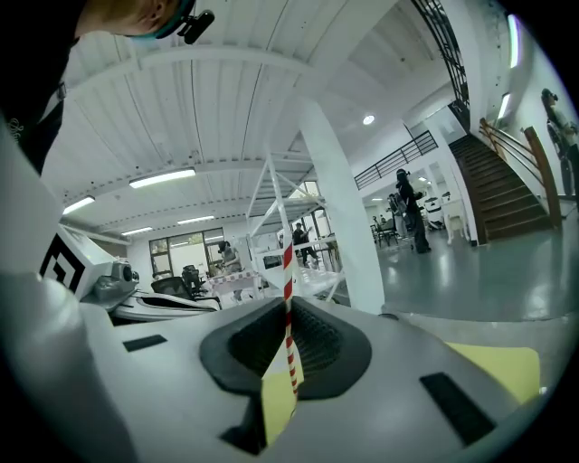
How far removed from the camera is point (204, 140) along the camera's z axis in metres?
1.703

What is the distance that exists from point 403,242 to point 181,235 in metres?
7.735

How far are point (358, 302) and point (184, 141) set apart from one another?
3015 millimetres

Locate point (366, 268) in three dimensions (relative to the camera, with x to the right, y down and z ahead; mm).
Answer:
(674, 324, 1048)

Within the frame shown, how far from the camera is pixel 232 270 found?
105.55 inches

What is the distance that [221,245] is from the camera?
283.4 centimetres

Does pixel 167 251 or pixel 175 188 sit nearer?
pixel 175 188

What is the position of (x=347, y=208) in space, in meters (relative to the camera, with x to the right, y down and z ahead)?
(0.506, -0.185, 1.088)

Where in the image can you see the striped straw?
(289, 271)

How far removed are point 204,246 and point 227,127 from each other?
458.9cm

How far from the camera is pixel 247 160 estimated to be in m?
2.525

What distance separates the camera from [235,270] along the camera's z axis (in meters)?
2.685

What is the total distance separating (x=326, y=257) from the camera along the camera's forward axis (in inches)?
167.76

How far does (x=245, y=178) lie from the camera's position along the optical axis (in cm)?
323.2

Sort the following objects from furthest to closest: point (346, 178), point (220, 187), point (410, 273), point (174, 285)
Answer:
point (220, 187) → point (410, 273) → point (174, 285) → point (346, 178)

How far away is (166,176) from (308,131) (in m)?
2.189

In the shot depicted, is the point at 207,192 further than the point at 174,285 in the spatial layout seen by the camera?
Yes

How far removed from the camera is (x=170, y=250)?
4.456 metres
